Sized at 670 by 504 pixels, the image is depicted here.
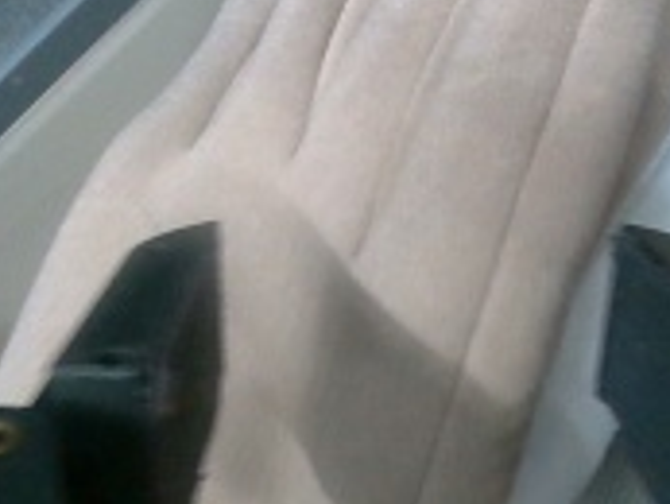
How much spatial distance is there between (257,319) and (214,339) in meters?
0.022

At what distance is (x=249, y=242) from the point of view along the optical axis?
12.8 centimetres

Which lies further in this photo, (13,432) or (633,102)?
(633,102)

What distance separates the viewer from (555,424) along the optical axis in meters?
0.114

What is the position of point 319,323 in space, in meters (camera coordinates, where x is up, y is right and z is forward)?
(-0.010, -0.002, 0.114)

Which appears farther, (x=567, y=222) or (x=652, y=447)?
(x=567, y=222)

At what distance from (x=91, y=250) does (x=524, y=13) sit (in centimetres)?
8.3

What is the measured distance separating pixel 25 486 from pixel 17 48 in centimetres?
15.5

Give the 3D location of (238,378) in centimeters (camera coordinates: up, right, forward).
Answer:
(-1.7, -1.3, 11.6)

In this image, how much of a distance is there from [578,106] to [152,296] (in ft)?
0.218

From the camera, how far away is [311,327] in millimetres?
114

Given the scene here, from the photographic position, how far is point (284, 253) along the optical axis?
123mm

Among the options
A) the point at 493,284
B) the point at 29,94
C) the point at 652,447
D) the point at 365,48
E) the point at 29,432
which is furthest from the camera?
the point at 29,94

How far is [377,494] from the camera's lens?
100mm

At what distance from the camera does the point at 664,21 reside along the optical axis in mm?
131

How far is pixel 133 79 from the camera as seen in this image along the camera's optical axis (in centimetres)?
20.9

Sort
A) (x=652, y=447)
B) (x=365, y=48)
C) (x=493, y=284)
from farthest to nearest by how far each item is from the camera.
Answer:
1. (x=365, y=48)
2. (x=493, y=284)
3. (x=652, y=447)

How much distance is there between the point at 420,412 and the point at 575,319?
0.028 metres

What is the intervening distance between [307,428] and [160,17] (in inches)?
5.18

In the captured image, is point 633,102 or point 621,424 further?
point 633,102

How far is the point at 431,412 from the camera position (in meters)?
0.103

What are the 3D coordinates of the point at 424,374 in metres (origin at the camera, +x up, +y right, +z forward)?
(-0.015, 0.011, 0.105)

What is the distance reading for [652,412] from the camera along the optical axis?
0.089 metres
